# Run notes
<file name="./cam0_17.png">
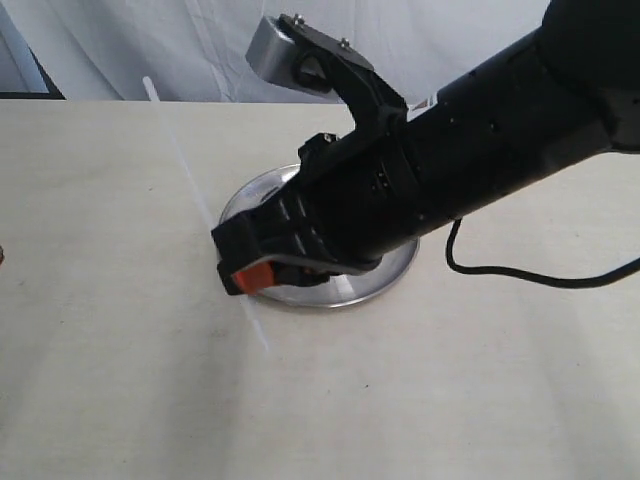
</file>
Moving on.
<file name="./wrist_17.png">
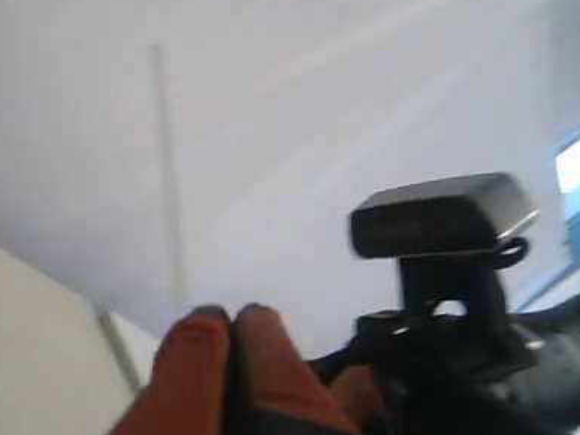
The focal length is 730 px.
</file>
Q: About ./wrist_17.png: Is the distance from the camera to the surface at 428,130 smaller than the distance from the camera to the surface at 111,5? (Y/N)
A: N
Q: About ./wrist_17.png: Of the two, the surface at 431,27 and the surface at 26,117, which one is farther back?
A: Of the surface at 431,27 and the surface at 26,117, the more distant from the viewpoint is the surface at 431,27.
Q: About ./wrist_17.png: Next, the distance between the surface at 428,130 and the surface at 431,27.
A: The real-world distance between the surface at 428,130 and the surface at 431,27 is approximately 0.287 m.
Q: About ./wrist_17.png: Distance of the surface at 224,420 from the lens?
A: The depth of the surface at 224,420 is 0.095 m.
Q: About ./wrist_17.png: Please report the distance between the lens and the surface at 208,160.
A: The camera sees the surface at 208,160 at a depth of 1.268 m.
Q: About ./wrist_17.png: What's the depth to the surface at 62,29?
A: The surface at 62,29 sits 0.938 m from the camera.
